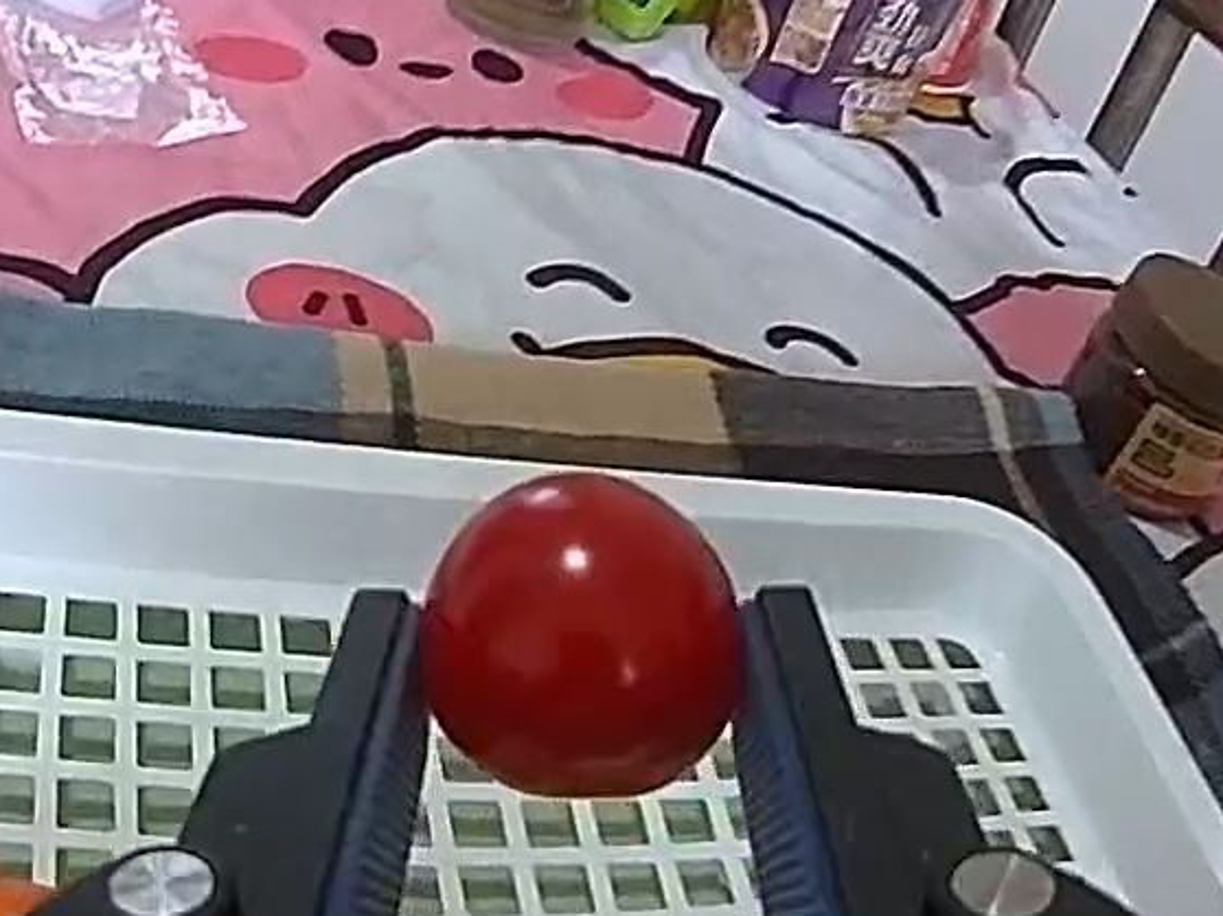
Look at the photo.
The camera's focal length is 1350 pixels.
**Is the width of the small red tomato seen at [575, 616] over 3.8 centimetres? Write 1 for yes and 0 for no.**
0

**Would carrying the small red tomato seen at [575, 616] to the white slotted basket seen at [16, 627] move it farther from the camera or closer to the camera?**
farther

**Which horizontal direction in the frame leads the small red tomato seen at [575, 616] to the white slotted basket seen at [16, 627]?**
left

